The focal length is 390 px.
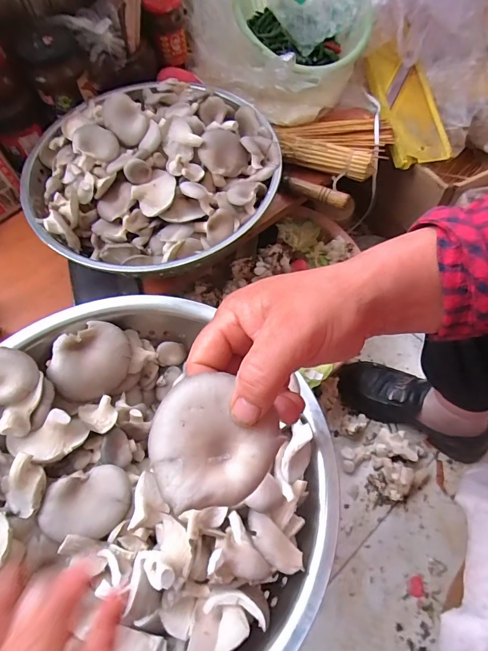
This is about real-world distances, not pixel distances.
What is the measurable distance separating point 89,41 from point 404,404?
72.6 centimetres

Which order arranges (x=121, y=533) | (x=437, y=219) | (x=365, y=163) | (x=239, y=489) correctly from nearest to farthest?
(x=239, y=489) < (x=437, y=219) < (x=121, y=533) < (x=365, y=163)

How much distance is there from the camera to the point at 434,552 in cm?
58.7

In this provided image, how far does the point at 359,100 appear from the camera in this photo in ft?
2.214

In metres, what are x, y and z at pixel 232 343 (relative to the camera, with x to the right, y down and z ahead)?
(-0.007, 0.011, 0.237)

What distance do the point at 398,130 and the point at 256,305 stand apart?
60.4 centimetres

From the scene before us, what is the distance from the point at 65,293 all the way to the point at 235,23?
0.487 metres

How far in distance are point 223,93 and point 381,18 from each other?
321 mm

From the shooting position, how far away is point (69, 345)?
0.390 metres

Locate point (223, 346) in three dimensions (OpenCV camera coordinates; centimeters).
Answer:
(-1.3, 1.3, 23.5)

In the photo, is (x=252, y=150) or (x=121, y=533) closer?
(x=121, y=533)

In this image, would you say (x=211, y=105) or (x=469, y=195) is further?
(x=469, y=195)

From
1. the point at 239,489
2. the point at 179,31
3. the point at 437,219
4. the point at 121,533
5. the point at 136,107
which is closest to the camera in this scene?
the point at 239,489

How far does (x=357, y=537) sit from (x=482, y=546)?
0.230 meters

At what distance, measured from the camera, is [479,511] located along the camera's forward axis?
436 millimetres

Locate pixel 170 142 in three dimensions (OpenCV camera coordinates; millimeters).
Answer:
(-91, -229, 484)

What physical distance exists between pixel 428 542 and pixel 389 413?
0.648 feet

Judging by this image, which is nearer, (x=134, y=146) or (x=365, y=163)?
(x=134, y=146)

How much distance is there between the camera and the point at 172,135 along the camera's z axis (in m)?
0.475

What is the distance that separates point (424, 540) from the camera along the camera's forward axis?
596 mm

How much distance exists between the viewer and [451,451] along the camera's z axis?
0.644 m

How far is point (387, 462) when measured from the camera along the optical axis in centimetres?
62.9

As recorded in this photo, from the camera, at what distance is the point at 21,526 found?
0.344 metres
